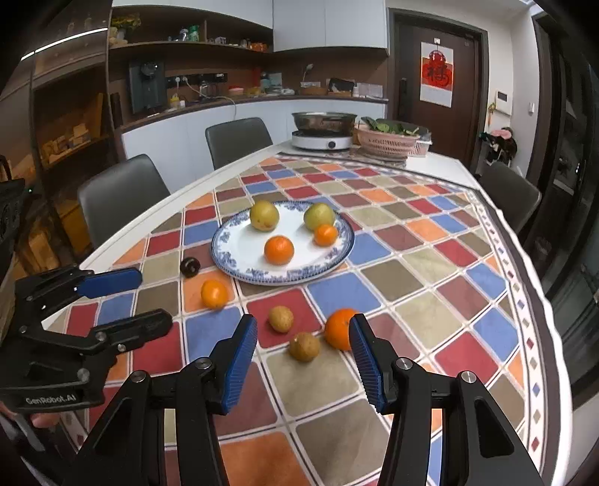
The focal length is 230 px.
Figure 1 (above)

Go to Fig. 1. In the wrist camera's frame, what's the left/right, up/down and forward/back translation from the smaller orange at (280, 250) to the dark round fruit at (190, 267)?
Left 12.2 cm, down 2.2 cm, back 0.7 cm
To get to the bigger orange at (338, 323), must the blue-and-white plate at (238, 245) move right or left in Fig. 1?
Right
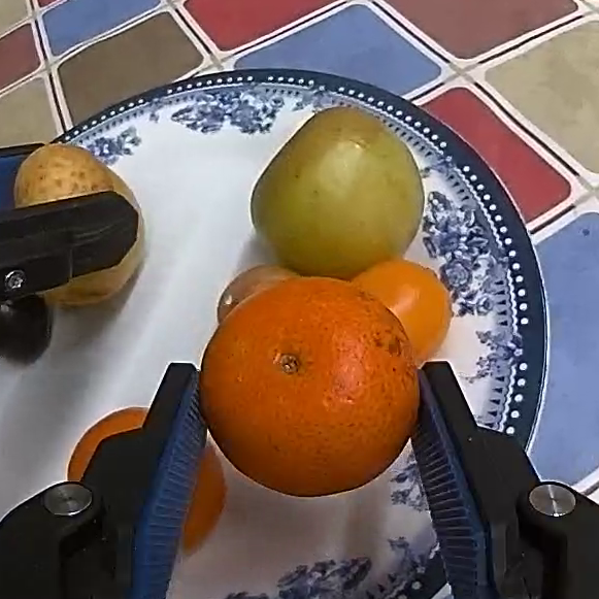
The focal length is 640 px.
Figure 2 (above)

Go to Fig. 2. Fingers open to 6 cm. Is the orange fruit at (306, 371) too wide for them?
No
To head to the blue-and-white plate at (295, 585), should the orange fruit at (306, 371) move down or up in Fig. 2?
Down
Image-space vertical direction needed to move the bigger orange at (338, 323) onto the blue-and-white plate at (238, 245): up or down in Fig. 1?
Up
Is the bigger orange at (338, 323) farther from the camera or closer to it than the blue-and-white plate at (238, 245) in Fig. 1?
Closer
